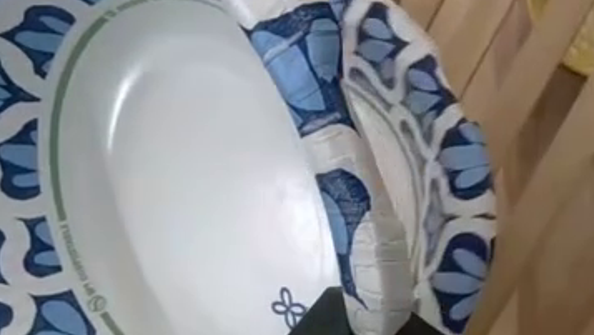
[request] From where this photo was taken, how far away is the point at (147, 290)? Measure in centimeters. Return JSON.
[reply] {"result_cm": 19.0}
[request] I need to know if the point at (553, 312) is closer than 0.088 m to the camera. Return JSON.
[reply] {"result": false}
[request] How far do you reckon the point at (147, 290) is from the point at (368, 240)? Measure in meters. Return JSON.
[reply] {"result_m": 0.130}
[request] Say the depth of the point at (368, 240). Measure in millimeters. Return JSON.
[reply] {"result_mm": 82}
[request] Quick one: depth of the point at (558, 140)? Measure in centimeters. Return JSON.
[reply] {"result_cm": 19.8}
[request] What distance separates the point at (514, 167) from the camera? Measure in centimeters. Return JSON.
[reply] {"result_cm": 20.6}
